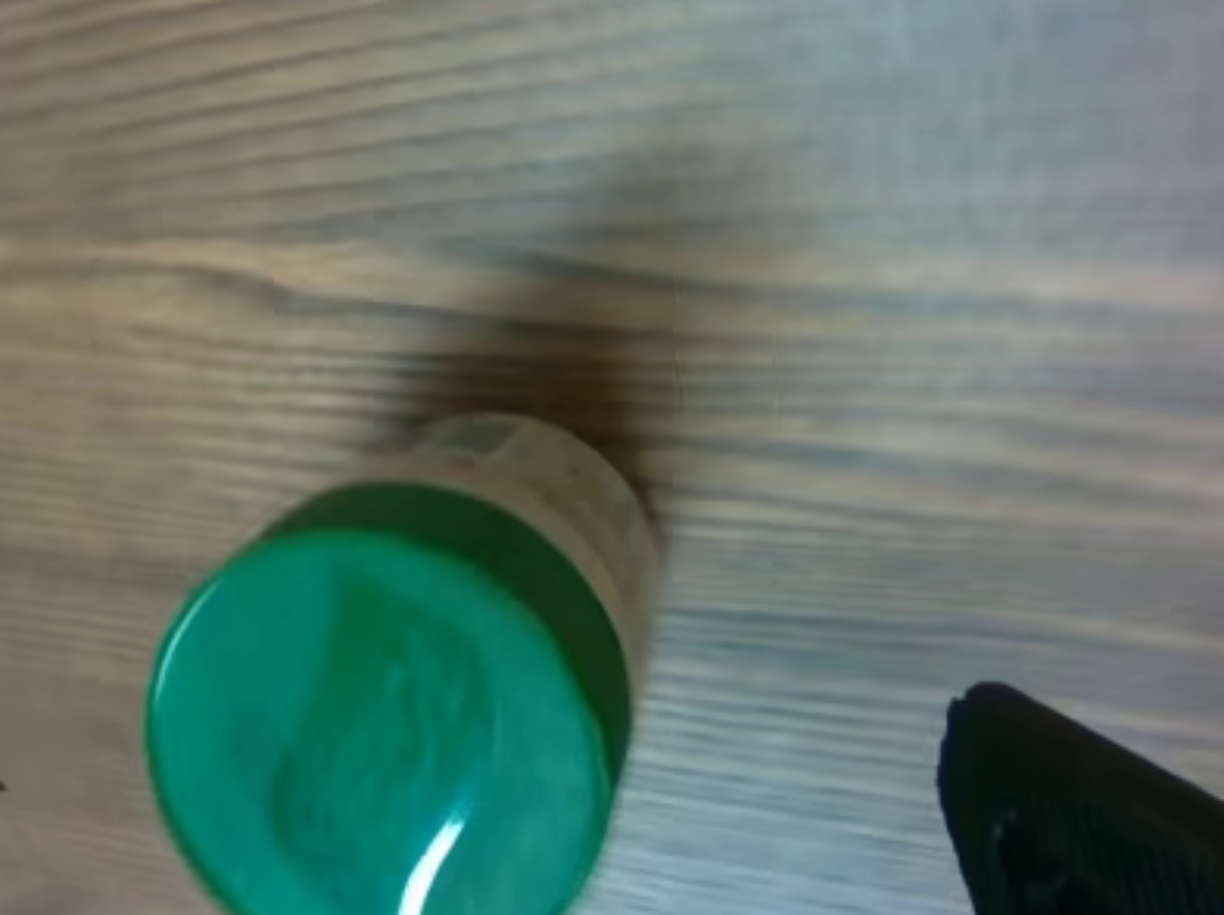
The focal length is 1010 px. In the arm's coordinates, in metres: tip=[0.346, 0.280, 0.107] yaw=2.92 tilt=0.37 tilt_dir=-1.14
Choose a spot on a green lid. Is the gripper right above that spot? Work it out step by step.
Green lid: pixel (387, 742)
Spot straight below the gripper: (532, 589)
Offset right in the image ≈ -0.017 m
Offset up in the image ≈ -0.019 m
Image right, in the arm's axes = (cos(yaw), sin(yaw)) = (cos(2.92), sin(2.92)) = (-0.976, 0.220)
Image up, in the arm's axes = (-sin(yaw), cos(yaw)) = (-0.220, -0.976)
Move = offset right × image right + offset up × image up = -0.017 × (-0.976, 0.220) + (-0.019) × (-0.220, -0.976) = (0.021, 0.015) m
New position = tip + move = (0.346, 0.280) + (0.021, 0.015) = (0.367, 0.295) m
Distance to move = √(0.021² + 0.015²) = 0.026 m
Lined up (within 0.02 m)? 0.026 ≥ 0.02, so no
